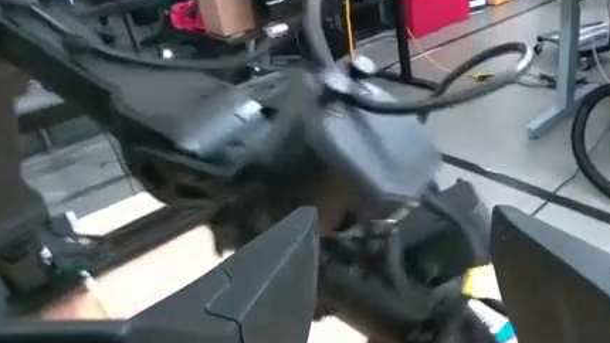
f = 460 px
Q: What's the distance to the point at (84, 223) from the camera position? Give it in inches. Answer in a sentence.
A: The camera is 32.0 inches from the point at (84, 223).
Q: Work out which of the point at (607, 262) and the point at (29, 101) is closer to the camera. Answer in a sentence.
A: The point at (607, 262) is closer.
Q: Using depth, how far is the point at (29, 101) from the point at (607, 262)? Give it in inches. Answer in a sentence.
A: That's roughly 43.2 inches.
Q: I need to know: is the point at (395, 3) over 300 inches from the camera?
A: No.
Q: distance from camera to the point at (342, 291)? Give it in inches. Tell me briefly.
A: 10.0 inches or so.
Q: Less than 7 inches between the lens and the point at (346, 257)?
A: No.
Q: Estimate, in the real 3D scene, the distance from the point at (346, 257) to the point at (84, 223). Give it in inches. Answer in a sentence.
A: It comes to 26.7 inches.
